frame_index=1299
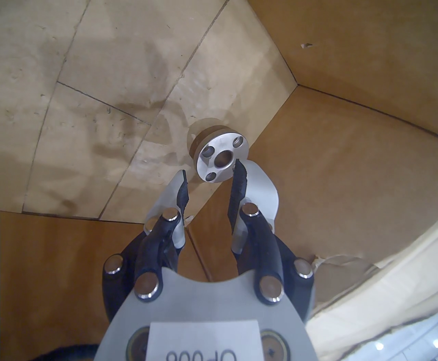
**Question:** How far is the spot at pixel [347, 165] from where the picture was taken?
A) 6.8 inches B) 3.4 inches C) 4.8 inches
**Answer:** C) 4.8 inches

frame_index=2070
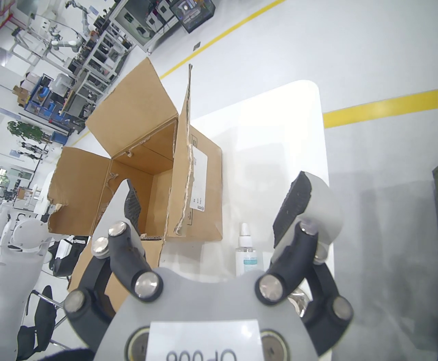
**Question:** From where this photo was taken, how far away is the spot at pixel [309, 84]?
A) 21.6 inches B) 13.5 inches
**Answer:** B) 13.5 inches

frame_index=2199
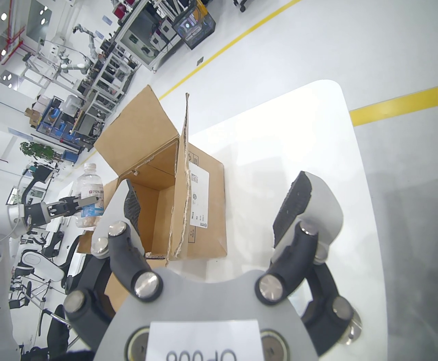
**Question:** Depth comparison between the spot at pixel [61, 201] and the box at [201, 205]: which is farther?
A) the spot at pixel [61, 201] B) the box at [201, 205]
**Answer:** A) the spot at pixel [61, 201]

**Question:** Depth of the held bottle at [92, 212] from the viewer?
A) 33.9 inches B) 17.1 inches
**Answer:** B) 17.1 inches

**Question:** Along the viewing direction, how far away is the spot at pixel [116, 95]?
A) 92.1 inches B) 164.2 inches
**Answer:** B) 164.2 inches

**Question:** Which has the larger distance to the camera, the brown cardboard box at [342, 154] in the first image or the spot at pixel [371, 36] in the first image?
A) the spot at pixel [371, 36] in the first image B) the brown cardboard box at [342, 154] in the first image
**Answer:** B) the brown cardboard box at [342, 154] in the first image

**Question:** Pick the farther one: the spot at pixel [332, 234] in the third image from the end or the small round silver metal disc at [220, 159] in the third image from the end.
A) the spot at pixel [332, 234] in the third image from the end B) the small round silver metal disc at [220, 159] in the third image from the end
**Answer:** B) the small round silver metal disc at [220, 159] in the third image from the end

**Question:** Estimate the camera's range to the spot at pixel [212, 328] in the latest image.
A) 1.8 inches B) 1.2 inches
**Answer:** A) 1.8 inches

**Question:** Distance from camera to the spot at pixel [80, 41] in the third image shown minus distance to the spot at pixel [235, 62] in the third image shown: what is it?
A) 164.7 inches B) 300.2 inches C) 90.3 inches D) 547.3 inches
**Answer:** C) 90.3 inches

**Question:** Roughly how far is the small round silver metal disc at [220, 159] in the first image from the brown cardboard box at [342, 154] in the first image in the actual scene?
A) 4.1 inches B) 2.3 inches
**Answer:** A) 4.1 inches

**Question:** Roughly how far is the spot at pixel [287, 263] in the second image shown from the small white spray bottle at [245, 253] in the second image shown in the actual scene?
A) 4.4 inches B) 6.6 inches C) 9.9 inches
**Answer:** C) 9.9 inches

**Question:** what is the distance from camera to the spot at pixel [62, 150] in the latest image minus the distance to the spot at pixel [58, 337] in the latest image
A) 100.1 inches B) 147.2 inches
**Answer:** B) 147.2 inches

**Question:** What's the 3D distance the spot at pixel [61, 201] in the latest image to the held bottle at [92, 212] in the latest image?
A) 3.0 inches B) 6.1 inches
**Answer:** A) 3.0 inches

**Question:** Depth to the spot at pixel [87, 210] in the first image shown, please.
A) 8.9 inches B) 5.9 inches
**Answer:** B) 5.9 inches

